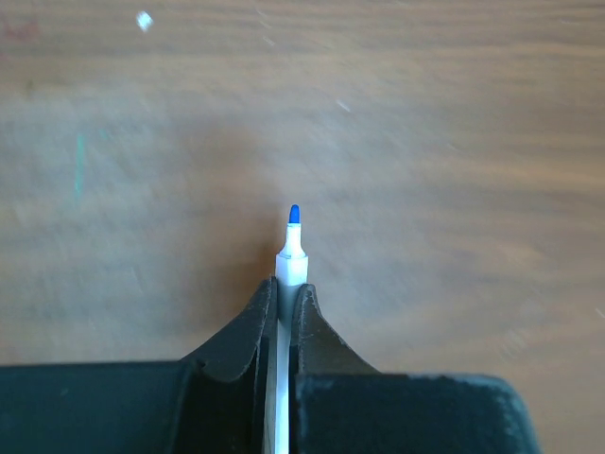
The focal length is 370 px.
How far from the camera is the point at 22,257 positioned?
5.88 inches

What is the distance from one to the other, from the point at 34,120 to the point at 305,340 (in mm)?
138

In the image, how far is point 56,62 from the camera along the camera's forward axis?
14.0 centimetres

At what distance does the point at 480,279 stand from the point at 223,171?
0.467 feet

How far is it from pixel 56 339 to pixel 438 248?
181 mm

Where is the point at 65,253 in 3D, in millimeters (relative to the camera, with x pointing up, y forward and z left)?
(-10, 152, 101)

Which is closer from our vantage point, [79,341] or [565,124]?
[79,341]

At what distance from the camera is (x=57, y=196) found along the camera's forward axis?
0.486 ft

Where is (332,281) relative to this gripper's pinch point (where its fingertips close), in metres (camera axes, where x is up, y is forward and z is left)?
(0.000, 0.030, -0.020)

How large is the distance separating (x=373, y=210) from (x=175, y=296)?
0.099 m

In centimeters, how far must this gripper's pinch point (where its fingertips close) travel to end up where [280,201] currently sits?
4.1

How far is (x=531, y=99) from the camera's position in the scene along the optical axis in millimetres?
182

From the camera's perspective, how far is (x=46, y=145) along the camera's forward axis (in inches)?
5.68

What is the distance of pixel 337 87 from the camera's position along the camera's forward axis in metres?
0.163

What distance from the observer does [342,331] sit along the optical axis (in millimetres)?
184

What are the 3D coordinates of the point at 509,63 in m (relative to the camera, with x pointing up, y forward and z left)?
(0.081, 0.177, -0.098)

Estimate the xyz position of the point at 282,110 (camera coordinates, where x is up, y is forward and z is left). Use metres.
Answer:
(0.052, 0.160, 0.011)

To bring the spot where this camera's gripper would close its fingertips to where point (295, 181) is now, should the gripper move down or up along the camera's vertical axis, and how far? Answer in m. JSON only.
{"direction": "up", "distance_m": 0.046}

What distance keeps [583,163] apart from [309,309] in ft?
0.589

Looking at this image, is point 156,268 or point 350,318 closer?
point 156,268

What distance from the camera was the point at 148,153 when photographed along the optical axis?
152mm

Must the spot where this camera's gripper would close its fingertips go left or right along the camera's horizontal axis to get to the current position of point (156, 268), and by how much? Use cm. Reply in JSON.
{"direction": "left", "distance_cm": 5.8}

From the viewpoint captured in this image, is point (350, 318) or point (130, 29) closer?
point (130, 29)

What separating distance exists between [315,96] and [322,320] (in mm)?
102

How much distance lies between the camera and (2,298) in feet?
0.494
